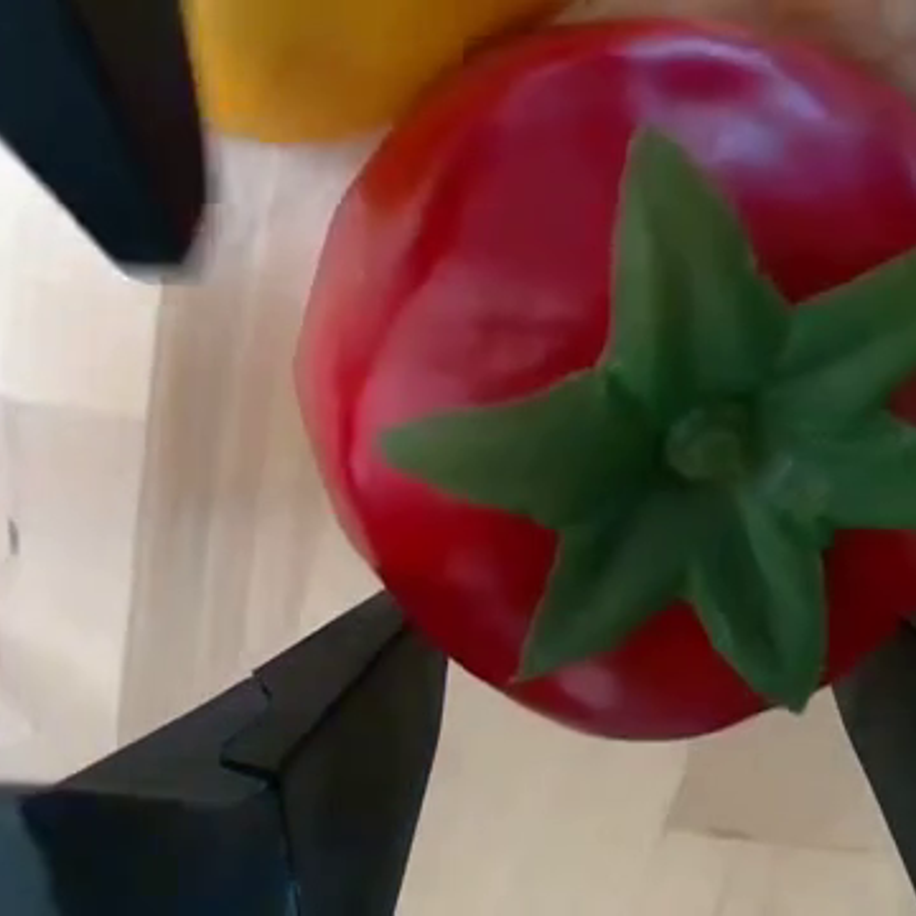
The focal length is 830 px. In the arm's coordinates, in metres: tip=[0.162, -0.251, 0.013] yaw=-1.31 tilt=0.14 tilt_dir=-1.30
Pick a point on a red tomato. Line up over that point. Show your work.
Red tomato: at (650, 382)
Going straight down, the gripper lands at: (603, 555)
Error right in the image ≈ -0.008 m, ignoring height (the point only appears right of the landing spot because of the viewpoint)
Error up in the image ≈ 0.040 m
Image right, in the arm's axes = (cos(yaw), sin(yaw)) = (cos(-1.31), sin(-1.31)) = (0.258, -0.966)
Image up, in the arm's axes = (-sin(yaw), cos(yaw)) = (0.966, 0.258)
Move = error right × image right + error up × image up = -0.008 × (0.258, -0.966) + 0.040 × (0.966, 0.258) = (0.037, 0.018) m
New position = tip + move = (0.162, -0.251) + (0.037, 0.018) = (0.199, -0.233) m
Distance to move = √(0.037² + 0.018²) = 0.041 m
Lined up to begin with (within 0.02 m)? 0.041 ≥ 0.02, so no
